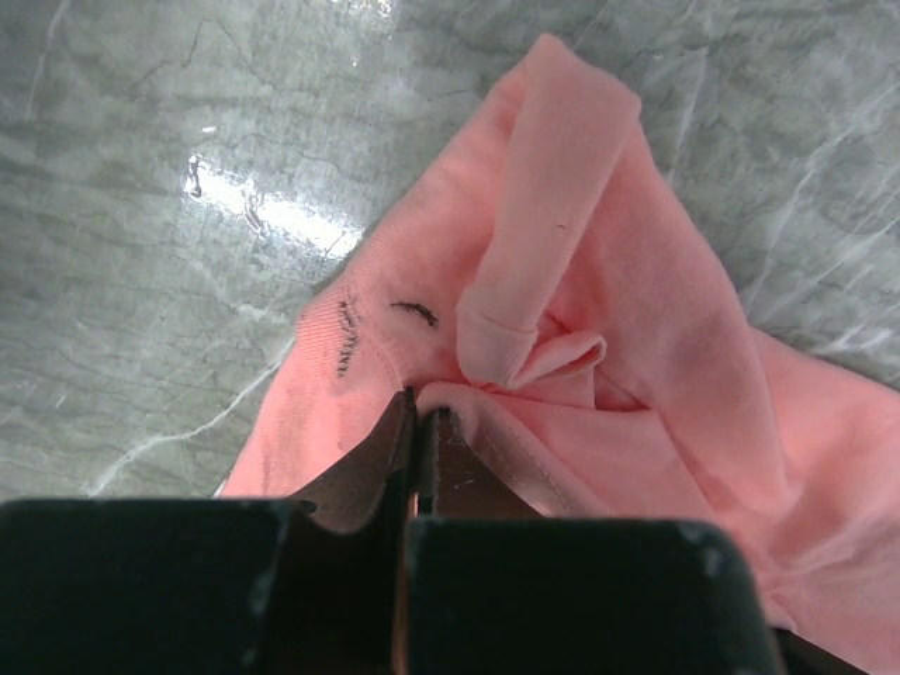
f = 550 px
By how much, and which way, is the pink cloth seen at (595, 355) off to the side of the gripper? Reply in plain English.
Estimate: 1.7 inches right.
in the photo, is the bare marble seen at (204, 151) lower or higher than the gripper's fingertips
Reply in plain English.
The bare marble seen at (204, 151) is higher in the photo.
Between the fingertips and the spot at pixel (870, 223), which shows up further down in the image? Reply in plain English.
The fingertips are further down in the image.
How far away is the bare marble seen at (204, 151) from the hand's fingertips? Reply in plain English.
Roughly 3.3 inches.
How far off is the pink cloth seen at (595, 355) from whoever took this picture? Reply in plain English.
The depth is 5.6 inches.
